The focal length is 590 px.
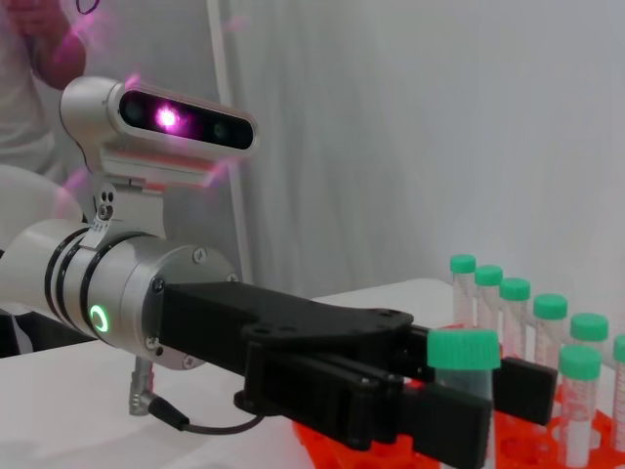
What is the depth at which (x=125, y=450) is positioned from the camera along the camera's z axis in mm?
470

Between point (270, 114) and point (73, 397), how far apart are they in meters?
0.850

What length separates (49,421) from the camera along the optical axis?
0.514 meters

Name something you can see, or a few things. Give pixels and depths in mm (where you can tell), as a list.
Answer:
- held tube (463, 354)
- rack (526, 451): 356 mm

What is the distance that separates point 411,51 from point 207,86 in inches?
34.64

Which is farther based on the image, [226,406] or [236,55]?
[236,55]

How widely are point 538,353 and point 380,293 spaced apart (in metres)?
0.358

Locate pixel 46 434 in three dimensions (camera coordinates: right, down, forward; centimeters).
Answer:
(-22.6, 16.5, 49.5)

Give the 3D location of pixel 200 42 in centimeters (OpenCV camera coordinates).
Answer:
(-29.6, -48.5, 148.9)

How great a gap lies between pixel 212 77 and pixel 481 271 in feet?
4.022

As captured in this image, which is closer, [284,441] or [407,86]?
[284,441]

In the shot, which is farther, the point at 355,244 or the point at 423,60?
the point at 355,244

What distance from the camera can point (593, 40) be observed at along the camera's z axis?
20.34 inches

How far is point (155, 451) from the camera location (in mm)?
466

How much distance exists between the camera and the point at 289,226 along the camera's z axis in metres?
1.290

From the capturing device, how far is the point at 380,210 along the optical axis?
90.8 cm

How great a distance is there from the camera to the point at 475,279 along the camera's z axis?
1.509ft

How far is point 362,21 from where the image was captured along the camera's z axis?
868mm
